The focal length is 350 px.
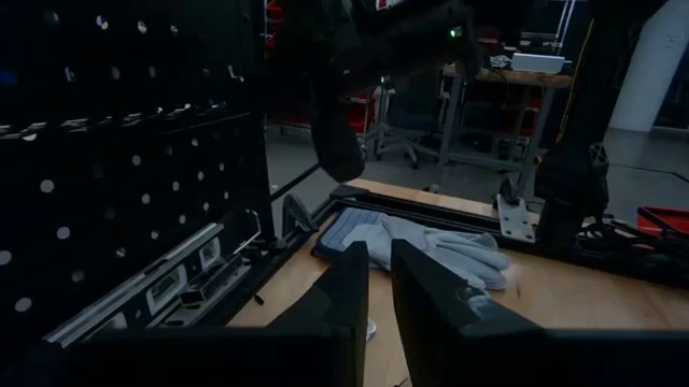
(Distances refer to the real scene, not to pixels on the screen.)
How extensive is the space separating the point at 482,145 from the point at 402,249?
126.44 inches

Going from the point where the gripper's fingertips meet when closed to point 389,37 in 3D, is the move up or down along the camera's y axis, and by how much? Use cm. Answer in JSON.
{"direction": "up", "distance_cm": 13.8}

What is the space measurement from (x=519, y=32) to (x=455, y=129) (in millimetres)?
2851

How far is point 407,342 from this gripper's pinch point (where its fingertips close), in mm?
28

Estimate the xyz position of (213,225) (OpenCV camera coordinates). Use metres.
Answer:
(-0.135, 0.029, 0.351)

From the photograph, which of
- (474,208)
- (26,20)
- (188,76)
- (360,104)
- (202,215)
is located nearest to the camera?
(26,20)

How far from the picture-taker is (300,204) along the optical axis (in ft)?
1.777

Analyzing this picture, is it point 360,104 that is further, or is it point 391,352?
point 360,104

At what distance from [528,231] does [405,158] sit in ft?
10.167

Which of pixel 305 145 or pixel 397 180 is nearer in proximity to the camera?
pixel 397 180

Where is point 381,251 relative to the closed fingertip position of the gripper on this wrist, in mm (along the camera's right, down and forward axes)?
(37, 55, 369)

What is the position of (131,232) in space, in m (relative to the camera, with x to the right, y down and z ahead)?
(-0.168, 0.028, 0.270)

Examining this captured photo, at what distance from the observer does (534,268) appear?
0.508m

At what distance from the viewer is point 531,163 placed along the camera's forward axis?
269.2 centimetres

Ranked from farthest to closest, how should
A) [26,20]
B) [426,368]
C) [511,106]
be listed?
[511,106], [26,20], [426,368]

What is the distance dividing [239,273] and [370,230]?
0.207 m

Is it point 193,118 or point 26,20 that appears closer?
point 26,20

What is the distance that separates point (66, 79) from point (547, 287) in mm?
547

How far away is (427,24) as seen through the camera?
0.255m

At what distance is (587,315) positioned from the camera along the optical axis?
1.374ft

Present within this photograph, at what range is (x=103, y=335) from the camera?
0.036 meters

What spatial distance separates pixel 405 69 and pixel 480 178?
3007 mm

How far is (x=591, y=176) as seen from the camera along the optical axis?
1.570ft

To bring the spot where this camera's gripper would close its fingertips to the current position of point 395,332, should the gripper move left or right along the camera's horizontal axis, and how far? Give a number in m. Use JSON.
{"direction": "right", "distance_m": 0.042}

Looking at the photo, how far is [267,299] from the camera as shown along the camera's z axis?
0.403 meters

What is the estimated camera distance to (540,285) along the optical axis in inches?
18.50

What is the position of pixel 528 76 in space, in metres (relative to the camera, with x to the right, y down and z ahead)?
(1.169, -0.775, 2.233)
